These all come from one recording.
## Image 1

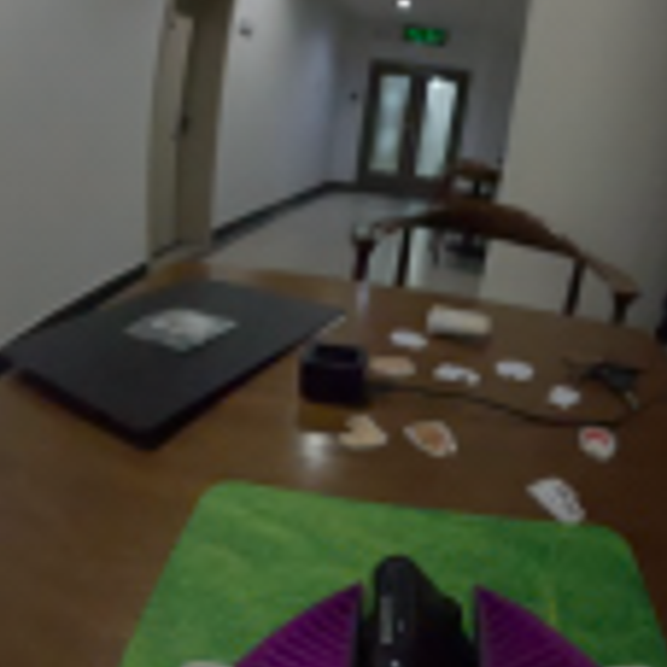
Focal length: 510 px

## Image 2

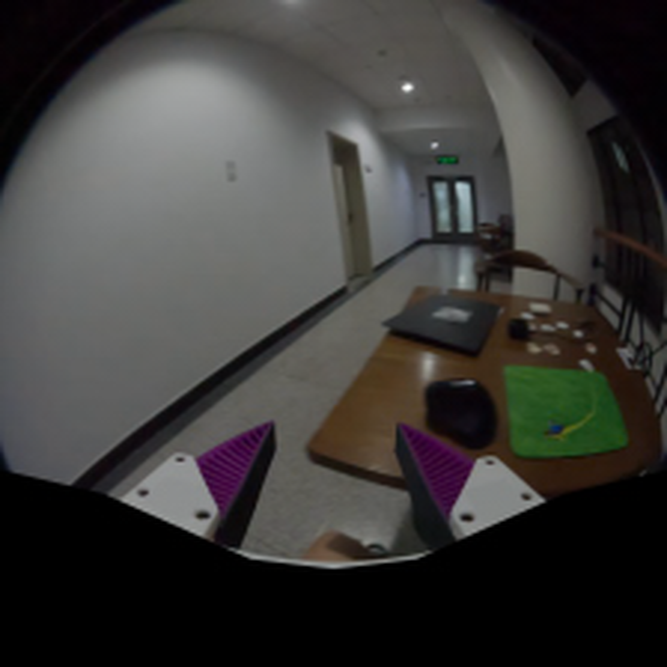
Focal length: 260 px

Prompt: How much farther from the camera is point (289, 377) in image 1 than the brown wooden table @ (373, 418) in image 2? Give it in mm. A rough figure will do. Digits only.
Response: 87

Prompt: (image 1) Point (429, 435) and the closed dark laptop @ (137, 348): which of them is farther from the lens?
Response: closed dark laptop @ (137, 348)

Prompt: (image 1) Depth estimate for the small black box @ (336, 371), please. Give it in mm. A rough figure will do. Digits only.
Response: 393

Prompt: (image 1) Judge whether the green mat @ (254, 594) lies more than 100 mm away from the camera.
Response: yes

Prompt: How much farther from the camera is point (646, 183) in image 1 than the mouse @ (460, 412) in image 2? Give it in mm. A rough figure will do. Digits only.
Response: 950

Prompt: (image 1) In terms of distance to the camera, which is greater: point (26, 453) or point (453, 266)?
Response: point (453, 266)

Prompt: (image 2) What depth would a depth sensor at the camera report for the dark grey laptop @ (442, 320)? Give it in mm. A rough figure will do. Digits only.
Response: 587

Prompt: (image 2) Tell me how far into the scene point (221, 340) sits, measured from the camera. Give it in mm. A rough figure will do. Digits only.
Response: 1759

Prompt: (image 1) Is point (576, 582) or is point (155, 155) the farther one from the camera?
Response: point (155, 155)

